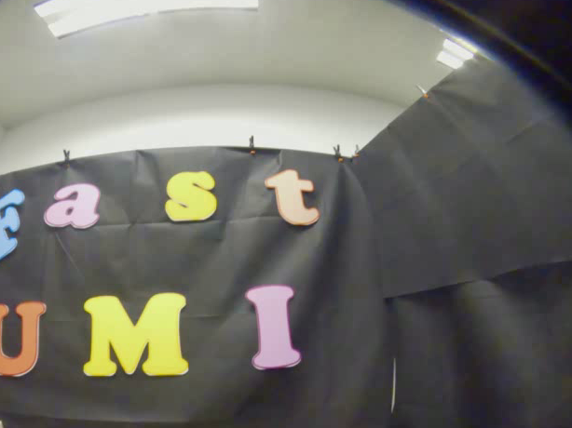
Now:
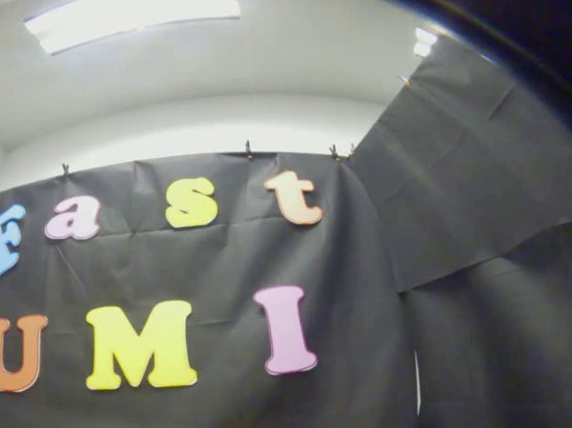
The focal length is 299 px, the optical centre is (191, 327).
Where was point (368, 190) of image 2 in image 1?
[367, 194]
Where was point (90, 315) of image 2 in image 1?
[88, 304]
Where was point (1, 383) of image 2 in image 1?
[0, 368]
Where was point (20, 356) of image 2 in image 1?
[19, 342]
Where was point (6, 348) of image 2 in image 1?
[5, 333]
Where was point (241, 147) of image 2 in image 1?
[245, 142]
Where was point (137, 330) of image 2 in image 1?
[133, 320]
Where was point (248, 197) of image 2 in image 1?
[247, 194]
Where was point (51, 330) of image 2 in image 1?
[50, 317]
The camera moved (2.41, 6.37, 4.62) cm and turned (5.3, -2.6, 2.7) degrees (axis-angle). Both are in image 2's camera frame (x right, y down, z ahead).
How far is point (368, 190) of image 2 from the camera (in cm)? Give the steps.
In image 1: (367, 194)
Lens distortion: too large to triangulate
Estimated depth ~ 89.1 cm
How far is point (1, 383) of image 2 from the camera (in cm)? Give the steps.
In image 1: (0, 368)
Lens distortion: too large to triangulate
Estimated depth ~ 86.2 cm
